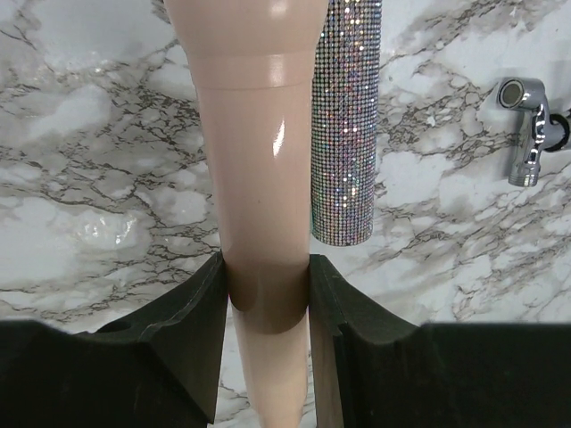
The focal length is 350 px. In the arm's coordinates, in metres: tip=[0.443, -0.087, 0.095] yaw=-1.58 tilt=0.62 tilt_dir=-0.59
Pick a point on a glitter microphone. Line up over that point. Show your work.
Glitter microphone: pixel (348, 57)
Going straight down, the gripper lands at: (272, 262)
Gap right in the picture ~ 0.052 m
Gap up in the picture ~ 0.083 m
Picture right, in the arm's axes = (cos(yaw), sin(yaw)) = (cos(-1.58), sin(-1.58)) = (-0.009, -1.000)
Picture up, in the arm's axes = (-sin(yaw), cos(yaw)) = (1.000, -0.009)
Move = gap right * picture right + gap up * picture up = 0.052 * (-0.009, -1.000) + 0.083 * (1.000, -0.009) = (0.083, -0.053) m
New position = tip + move = (0.443, -0.087) + (0.083, -0.053) = (0.526, -0.140) m
Length of the move = sqrt(0.083**2 + (-0.053)**2) = 0.098 m
Already lined up (within 0.02 m)? 0.098 >= 0.02, so no
